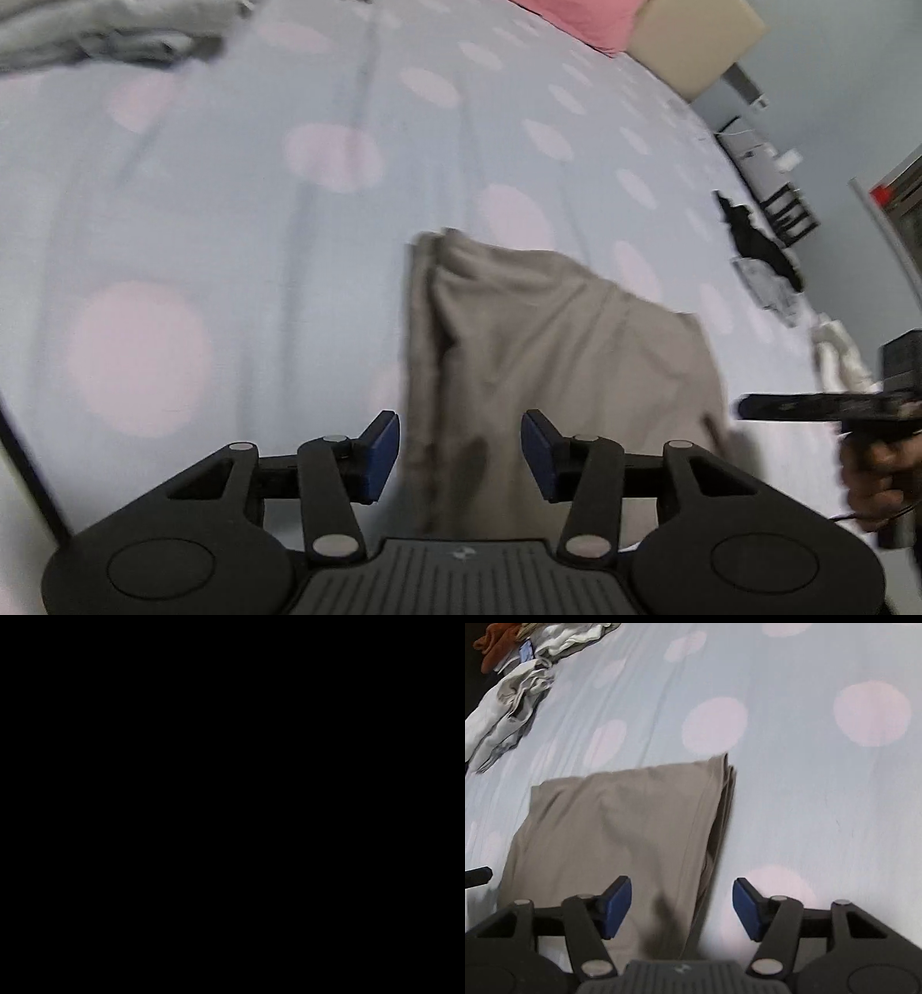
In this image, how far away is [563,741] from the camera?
401 mm

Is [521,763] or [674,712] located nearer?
[674,712]

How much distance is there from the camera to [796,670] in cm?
25.2

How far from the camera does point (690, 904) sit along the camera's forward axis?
0.188m

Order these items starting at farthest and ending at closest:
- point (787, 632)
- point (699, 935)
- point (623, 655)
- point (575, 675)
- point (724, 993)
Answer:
point (575, 675)
point (623, 655)
point (787, 632)
point (699, 935)
point (724, 993)

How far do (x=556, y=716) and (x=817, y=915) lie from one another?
521 mm

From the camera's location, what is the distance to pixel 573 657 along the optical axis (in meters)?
0.603

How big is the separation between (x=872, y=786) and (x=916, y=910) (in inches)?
3.50

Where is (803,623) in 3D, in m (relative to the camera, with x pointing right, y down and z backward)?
(0.134, -0.224, -0.279)

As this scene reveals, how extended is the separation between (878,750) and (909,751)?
26mm

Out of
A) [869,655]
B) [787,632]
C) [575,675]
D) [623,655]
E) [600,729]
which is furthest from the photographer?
[575,675]

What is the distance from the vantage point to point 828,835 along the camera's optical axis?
0.576ft

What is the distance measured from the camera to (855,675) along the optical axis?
217 mm

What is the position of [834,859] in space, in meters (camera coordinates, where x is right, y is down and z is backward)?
(0.090, 0.032, -0.167)

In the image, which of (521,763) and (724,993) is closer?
(724,993)

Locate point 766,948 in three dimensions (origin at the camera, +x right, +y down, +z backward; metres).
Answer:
(0.018, 0.034, -0.064)

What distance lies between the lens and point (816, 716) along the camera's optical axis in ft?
0.718

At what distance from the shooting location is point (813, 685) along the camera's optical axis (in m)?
0.234

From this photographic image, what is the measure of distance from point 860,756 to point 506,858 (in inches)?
17.54

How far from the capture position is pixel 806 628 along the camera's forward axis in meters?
0.273

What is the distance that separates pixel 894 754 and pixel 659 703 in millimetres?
256

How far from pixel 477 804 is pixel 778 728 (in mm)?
624

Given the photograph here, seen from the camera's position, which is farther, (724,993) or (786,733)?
(786,733)
